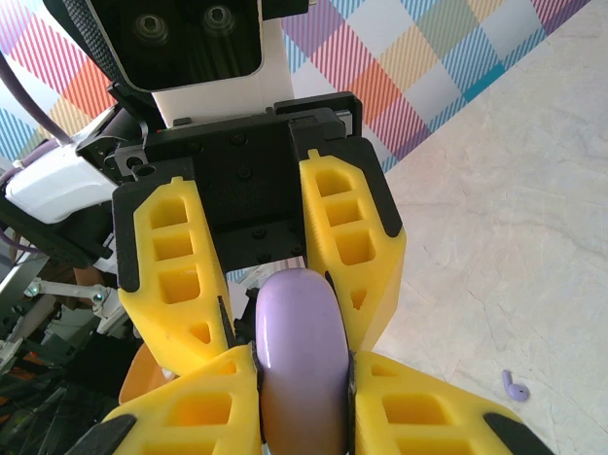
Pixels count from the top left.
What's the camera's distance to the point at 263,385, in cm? It's 7.7 cm away.
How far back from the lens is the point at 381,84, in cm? 72.1 cm or so.
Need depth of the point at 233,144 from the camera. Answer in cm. That's 13.7 cm.
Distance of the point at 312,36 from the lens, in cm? The camera is 65.6 cm from the point at 312,36.
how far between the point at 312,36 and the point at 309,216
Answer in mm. About 629 mm.
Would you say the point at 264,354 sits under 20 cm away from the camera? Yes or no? yes
